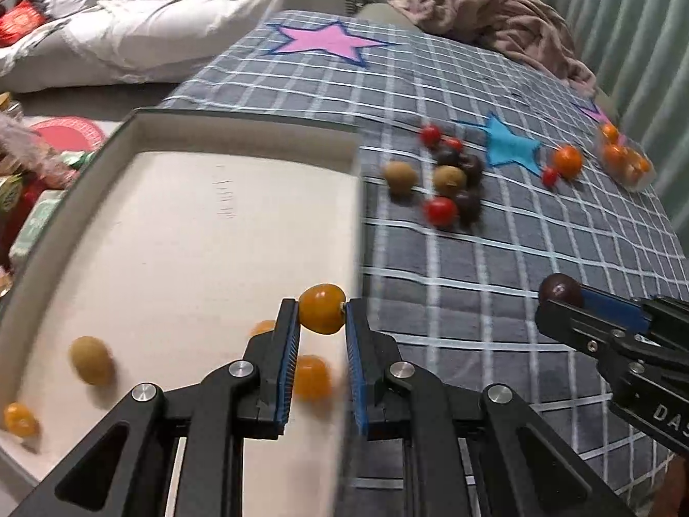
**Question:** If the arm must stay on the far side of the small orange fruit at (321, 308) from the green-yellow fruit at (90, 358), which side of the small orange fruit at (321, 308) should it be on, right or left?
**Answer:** right

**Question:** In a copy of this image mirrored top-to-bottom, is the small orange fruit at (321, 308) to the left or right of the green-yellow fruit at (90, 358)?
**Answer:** right

